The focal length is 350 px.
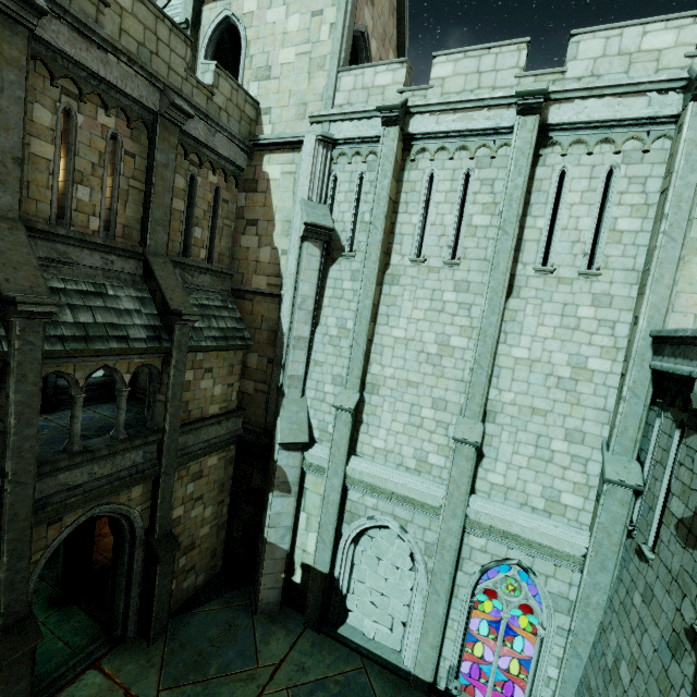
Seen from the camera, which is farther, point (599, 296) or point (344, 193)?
point (344, 193)

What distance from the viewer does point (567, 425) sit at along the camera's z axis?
8.36 meters

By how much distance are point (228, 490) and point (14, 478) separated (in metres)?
6.52

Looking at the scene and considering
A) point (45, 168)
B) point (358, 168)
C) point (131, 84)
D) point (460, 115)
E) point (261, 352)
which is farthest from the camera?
point (261, 352)

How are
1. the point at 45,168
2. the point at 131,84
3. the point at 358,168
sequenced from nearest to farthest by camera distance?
the point at 45,168, the point at 131,84, the point at 358,168

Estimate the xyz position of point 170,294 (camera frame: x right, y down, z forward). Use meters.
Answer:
(-4.55, -1.38, 8.90)

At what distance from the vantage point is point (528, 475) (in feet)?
28.3

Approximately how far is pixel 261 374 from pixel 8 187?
7.55 m

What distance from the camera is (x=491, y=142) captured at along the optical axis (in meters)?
9.03

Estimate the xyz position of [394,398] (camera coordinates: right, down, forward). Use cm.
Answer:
(133, 143, 1005)

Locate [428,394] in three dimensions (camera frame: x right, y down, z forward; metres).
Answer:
(2.22, 1.29, 9.68)

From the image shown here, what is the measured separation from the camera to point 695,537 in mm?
5324

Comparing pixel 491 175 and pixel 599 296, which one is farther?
pixel 491 175

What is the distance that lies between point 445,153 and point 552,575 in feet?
36.2

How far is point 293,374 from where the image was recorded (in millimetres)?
10867

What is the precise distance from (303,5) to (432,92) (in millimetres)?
5556

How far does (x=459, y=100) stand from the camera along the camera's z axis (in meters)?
9.02

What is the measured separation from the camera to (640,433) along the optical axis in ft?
24.7

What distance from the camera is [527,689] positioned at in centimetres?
876

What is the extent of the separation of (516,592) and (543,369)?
19.1 ft

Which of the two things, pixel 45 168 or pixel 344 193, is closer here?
pixel 45 168

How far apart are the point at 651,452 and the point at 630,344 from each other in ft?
7.58

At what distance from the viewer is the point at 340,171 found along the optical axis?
10828 mm
